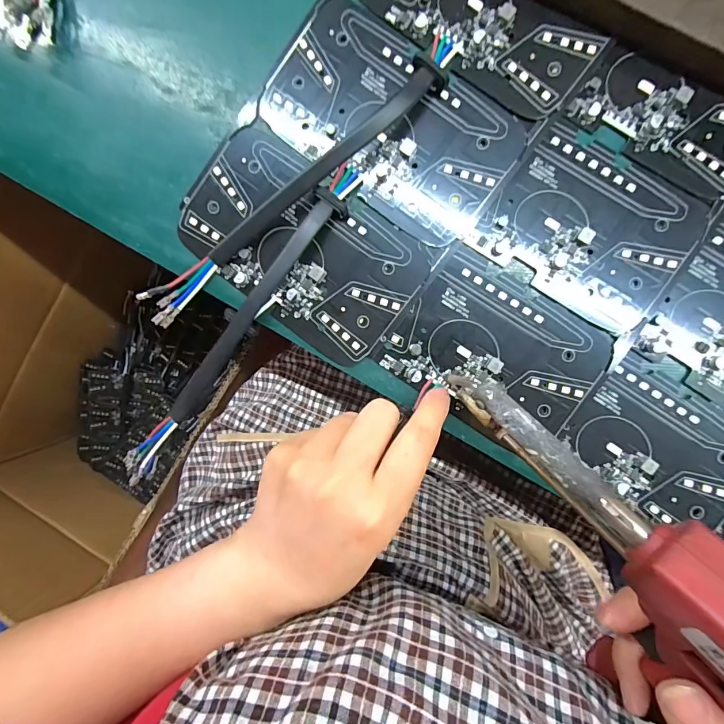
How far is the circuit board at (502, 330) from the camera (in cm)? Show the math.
Endpoints: (421, 294), (585, 395)
True size: about 10.3 cm
Size in the image = sqrt((585 - 421)^2 + (395 - 294)^2) = 193 px
Focal length: about 400 px
Depth = focal length * true size / size in the image = 400 * 10.3 / 193 = 21.3 cm
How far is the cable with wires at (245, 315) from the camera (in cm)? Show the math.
Endpoints: (355, 166), (128, 482)
True size: about 21.3 cm
Size in the image = sqrt((355 - 128)^2 + (482 - 166)^2) = 389 px
Depth = focal length * true size / size in the image = 400 * 21.3 / 389 = 21.9 cm
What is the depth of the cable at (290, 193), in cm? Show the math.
Endpoints: (157, 307), (458, 44)
True size: about 20.8 cm
Size in the image = sqrt((458 - 157)^2 + (307 - 44)^2) = 400 px
Depth = focal length * true size / size in the image = 400 * 20.8 / 400 = 20.8 cm
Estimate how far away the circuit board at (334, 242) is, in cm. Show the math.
Endpoints: (208, 169), (400, 309)
True size: about 12.7 cm
Size in the image = sqrt((400 - 208)^2 + (309 - 169)^2) = 238 px
Depth = focal length * true size / size in the image = 400 * 12.7 / 238 = 21.3 cm
